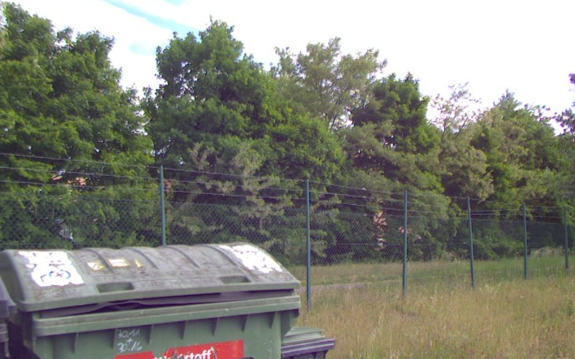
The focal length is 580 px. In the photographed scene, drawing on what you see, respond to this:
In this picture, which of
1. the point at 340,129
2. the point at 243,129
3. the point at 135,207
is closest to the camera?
the point at 135,207

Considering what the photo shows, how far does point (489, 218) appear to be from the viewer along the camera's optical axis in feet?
125

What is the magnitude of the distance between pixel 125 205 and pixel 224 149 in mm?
5758

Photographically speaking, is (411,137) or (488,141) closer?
(411,137)

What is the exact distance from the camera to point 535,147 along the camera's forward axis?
4794cm

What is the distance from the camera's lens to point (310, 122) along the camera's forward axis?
27425 mm

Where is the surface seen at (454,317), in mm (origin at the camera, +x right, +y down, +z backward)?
(2452, 1970, -8520)

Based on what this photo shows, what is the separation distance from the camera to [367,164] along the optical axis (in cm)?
3262

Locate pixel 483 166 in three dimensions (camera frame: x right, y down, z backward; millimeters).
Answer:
(11750, -682, -35710)

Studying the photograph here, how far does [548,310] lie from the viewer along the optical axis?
381 inches

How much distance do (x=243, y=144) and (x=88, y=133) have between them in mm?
6071

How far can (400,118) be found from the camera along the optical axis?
32.9m

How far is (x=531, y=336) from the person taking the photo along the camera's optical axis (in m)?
8.05

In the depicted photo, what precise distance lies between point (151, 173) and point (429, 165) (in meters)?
16.1

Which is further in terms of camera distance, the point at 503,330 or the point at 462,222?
the point at 462,222

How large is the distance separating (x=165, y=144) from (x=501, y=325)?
18319 millimetres

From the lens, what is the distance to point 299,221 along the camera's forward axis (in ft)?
87.5

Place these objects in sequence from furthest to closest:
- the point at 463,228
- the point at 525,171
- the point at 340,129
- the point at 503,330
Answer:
the point at 525,171
the point at 463,228
the point at 340,129
the point at 503,330

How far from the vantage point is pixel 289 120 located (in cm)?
2850

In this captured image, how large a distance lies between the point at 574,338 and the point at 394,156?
22650mm

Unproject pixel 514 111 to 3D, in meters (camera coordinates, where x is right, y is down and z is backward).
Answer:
(17.61, -5.04, -46.70)

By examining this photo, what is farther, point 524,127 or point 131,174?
point 524,127

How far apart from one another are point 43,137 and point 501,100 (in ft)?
127
